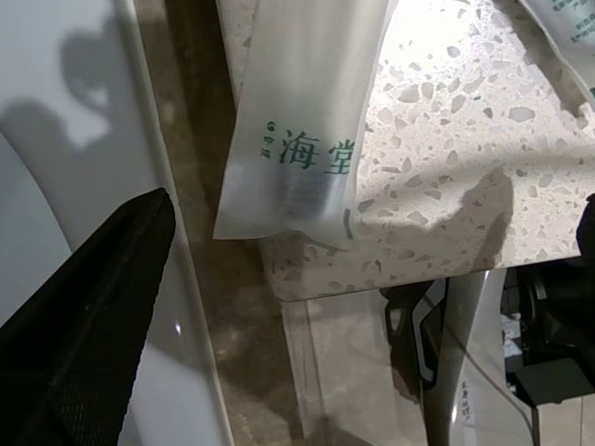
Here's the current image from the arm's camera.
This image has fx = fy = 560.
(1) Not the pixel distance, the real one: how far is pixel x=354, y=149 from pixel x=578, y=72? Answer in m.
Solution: 0.060
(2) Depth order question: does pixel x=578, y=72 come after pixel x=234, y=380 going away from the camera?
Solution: no
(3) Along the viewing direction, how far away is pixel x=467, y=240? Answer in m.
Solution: 0.166
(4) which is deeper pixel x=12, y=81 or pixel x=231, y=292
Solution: pixel x=231, y=292
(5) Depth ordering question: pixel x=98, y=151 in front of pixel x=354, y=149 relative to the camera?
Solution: no
